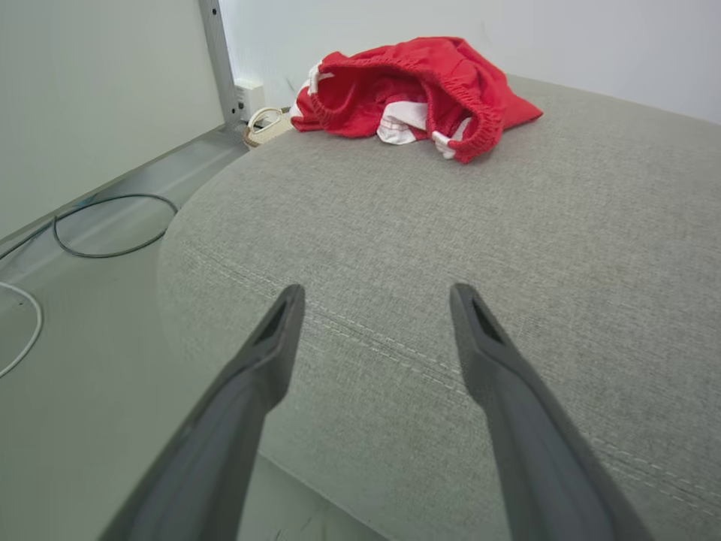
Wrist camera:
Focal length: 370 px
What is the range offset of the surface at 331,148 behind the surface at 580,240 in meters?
0.087 m

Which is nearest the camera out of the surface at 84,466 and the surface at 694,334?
the surface at 694,334

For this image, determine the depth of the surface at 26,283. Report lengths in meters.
0.655 m

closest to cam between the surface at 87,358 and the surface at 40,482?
the surface at 40,482

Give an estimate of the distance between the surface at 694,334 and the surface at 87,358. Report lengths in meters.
0.690 m

